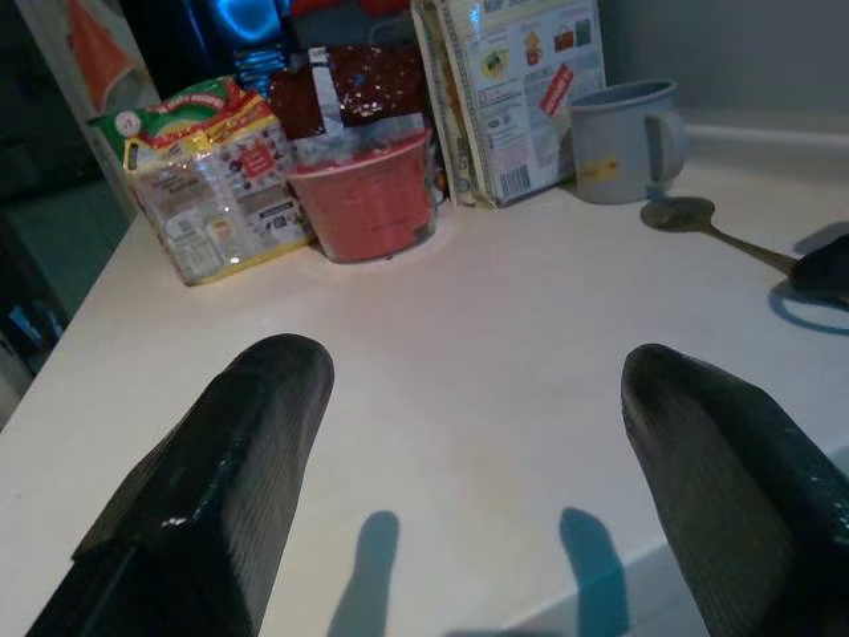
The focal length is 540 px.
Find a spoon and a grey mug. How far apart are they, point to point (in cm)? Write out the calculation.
Spoon: at (677, 212), depth: about 38.8 cm
Grey mug: at (629, 136), depth: about 40.4 cm
Gap in the image plane: about 6.7 cm
Depth gap = 40.4 - 38.8 = 1.6 cm
Distance = sqrt(gap in the image plane^2 + depth gap^2) = sqrt(6.7^2 + 1.6^2) = 6.9 cm
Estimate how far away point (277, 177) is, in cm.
49.9
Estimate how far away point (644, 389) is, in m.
0.093
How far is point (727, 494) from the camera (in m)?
0.069
